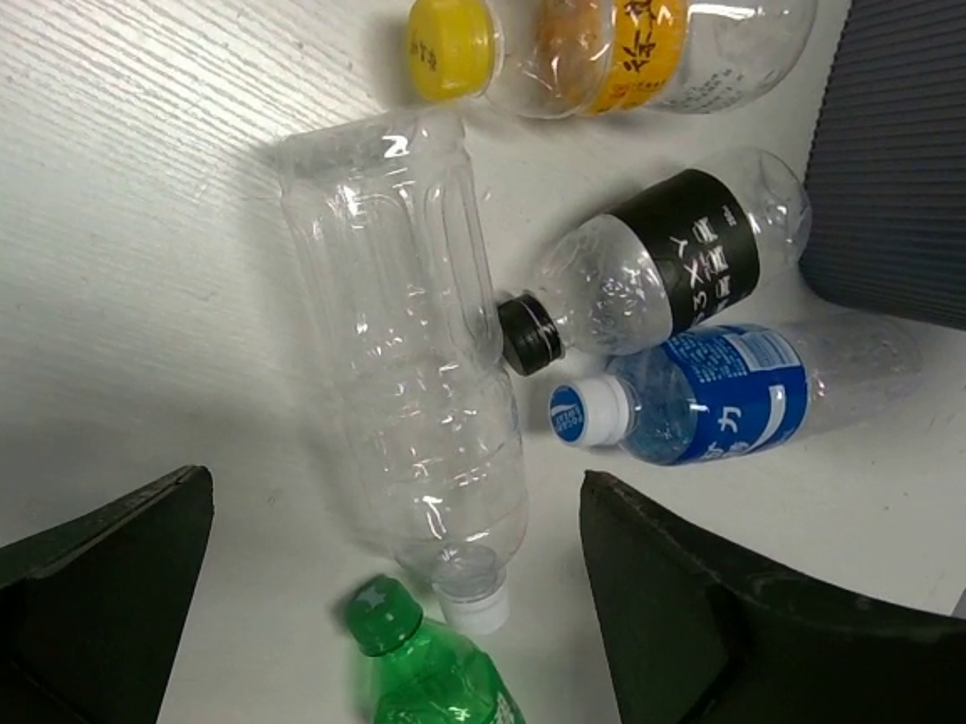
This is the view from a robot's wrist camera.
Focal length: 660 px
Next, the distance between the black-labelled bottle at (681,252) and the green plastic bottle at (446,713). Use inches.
about 8.4 inches
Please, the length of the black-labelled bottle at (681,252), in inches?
about 5.4 inches
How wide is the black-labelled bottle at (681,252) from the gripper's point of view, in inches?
about 2.2 inches
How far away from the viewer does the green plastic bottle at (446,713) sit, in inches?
about 11.1 inches
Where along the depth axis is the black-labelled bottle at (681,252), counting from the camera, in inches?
about 10.0 inches
